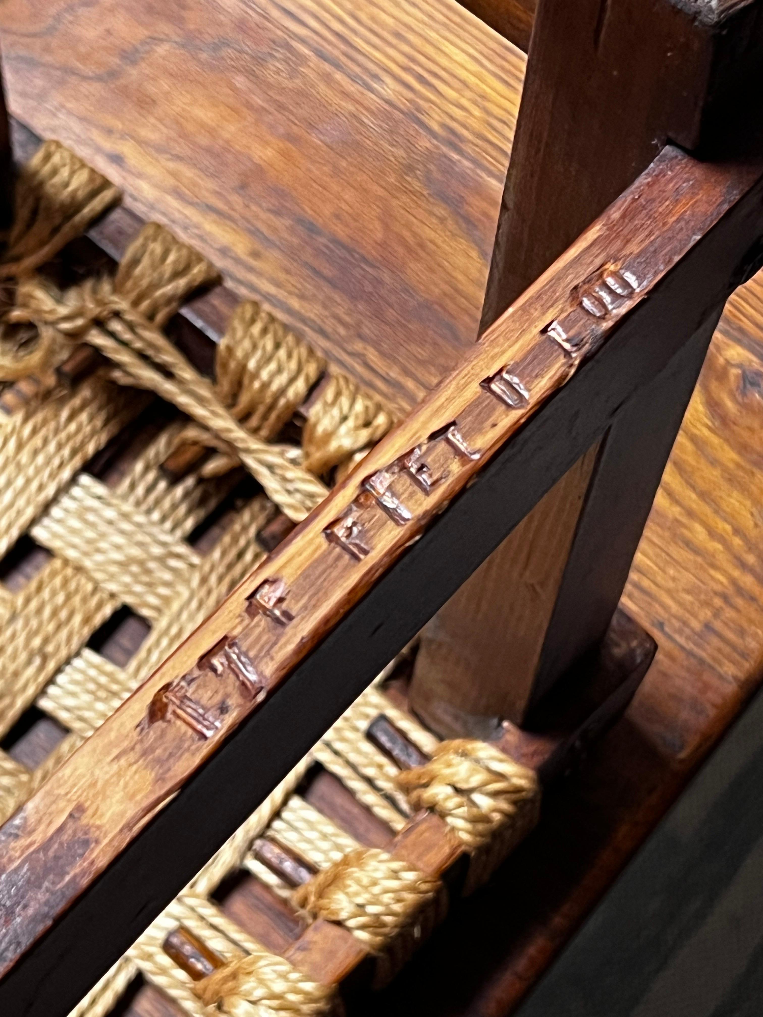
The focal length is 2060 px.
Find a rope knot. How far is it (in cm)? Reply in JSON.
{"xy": [368, 895], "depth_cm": 47.8}
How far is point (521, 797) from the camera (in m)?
0.492
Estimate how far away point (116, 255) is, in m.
0.554
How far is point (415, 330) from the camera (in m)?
0.563
